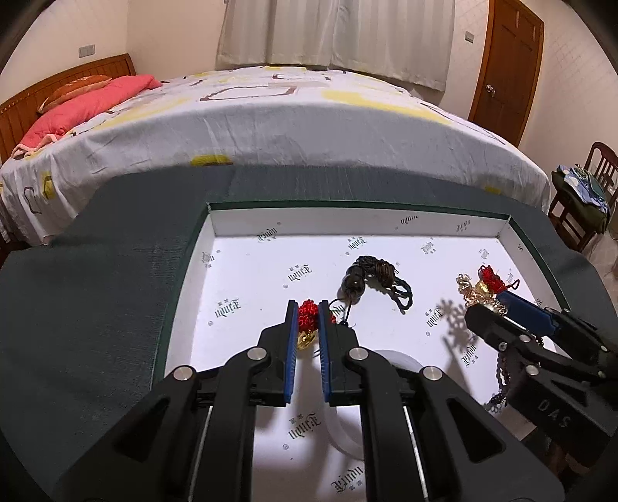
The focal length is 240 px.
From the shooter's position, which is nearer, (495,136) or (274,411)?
(274,411)

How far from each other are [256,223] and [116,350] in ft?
0.503

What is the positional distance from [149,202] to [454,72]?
7.048 feet

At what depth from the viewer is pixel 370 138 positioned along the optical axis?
13.77 inches

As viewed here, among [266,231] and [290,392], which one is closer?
[290,392]

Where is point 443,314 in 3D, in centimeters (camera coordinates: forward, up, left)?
(15.7, -4.9, -10.3)

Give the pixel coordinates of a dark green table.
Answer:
(97, 294)

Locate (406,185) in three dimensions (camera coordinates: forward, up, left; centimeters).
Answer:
(32.7, 9.7, -14.7)

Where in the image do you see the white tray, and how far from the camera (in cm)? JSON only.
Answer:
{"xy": [247, 224], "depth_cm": 19.4}

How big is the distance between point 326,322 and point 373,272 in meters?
0.079

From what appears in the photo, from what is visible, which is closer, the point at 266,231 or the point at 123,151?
the point at 266,231

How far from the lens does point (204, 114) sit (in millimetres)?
328

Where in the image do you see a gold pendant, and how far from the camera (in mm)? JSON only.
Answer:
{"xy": [306, 340], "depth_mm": 127}

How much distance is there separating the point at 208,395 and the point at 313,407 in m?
0.073

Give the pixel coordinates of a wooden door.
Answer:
(506,66)

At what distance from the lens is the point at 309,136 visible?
0.349m

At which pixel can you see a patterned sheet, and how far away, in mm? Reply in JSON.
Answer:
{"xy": [270, 116], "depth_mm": 334}

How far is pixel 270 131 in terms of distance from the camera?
0.344 metres

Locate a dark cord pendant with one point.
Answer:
[370,272]

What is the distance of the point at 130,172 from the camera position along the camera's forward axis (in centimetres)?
34.8

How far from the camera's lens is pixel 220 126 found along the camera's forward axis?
336 mm

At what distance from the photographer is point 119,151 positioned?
33.1 cm

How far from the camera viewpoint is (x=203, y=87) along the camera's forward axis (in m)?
0.597
